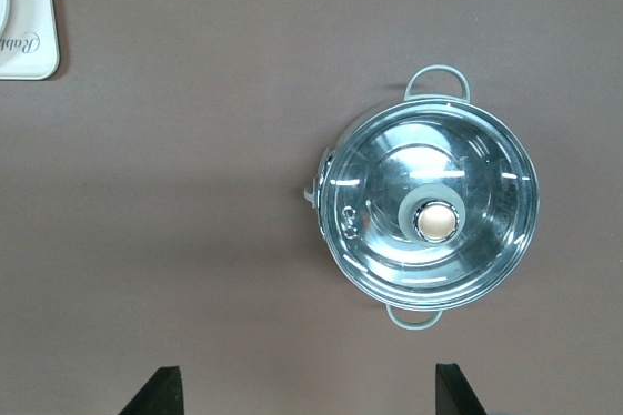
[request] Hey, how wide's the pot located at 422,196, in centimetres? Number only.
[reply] 24
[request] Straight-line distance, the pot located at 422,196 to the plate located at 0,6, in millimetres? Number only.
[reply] 611
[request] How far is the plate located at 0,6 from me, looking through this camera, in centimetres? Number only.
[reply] 57
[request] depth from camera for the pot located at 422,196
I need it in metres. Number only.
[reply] 0.44
